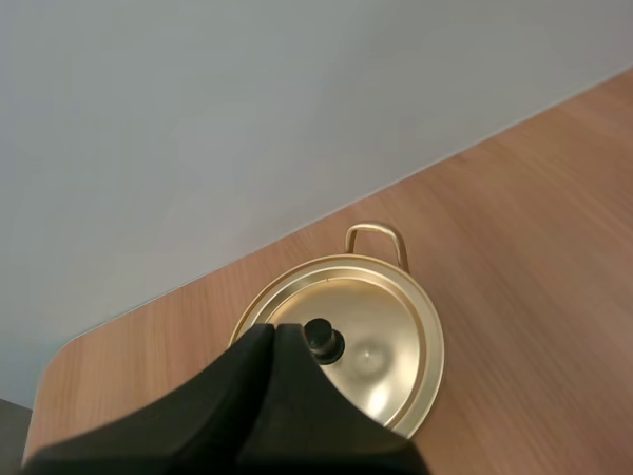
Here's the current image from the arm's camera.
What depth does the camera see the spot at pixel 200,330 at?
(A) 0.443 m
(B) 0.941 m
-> A
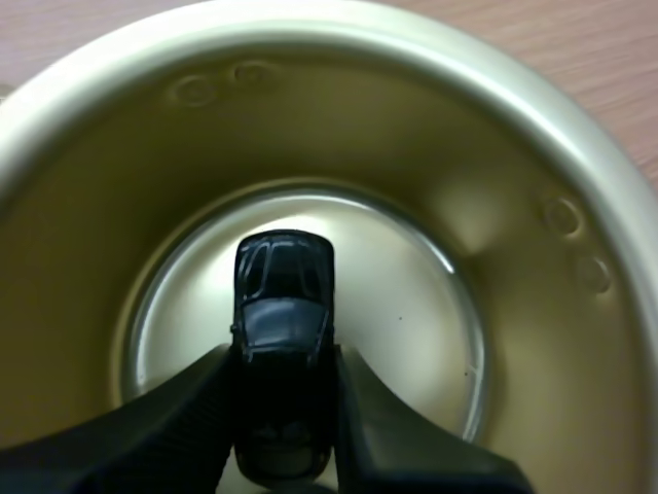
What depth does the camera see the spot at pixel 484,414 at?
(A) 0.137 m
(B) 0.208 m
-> A
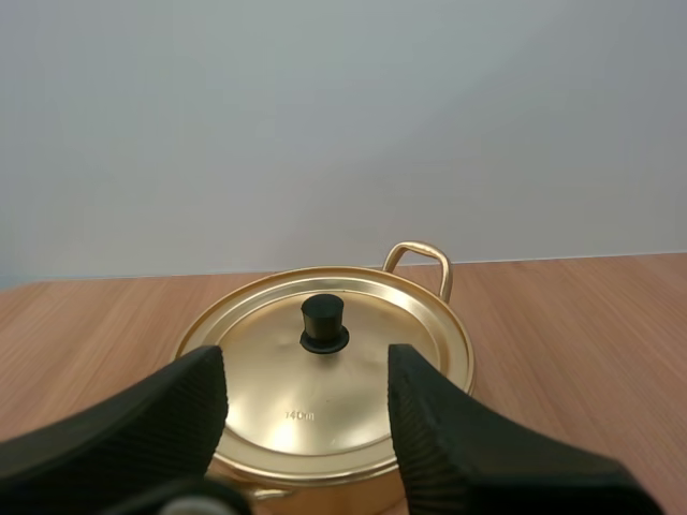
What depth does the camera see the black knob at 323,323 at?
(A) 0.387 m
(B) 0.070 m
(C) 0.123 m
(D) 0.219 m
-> D
